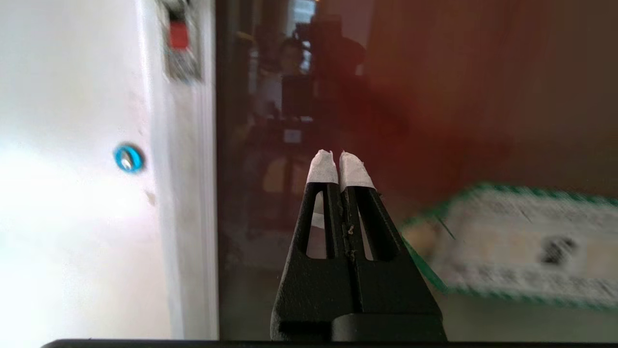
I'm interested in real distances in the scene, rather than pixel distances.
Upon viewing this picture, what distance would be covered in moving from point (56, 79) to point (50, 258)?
0.370 metres

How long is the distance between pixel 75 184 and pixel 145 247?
0.541ft

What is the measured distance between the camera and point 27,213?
1.928 feet

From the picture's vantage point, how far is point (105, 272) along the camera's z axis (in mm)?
625

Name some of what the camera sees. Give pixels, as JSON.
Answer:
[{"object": "green-bordered white sticker", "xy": [521, 241]}]

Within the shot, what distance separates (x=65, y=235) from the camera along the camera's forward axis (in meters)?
0.599

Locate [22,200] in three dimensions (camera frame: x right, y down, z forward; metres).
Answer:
(-0.535, 0.046, 0.577)

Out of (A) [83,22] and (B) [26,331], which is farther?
(B) [26,331]

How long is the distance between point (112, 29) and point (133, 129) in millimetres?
149

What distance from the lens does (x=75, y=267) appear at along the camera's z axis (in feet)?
2.056

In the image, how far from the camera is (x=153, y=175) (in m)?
0.533

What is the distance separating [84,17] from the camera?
44.6 cm

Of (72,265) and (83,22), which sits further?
(72,265)

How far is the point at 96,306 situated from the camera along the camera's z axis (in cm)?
66.4

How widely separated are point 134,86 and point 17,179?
0.309 metres

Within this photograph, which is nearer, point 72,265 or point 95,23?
point 95,23

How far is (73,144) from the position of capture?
0.525 m

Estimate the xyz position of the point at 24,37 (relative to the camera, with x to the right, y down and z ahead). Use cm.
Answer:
(-42.7, -20.7, 46.4)
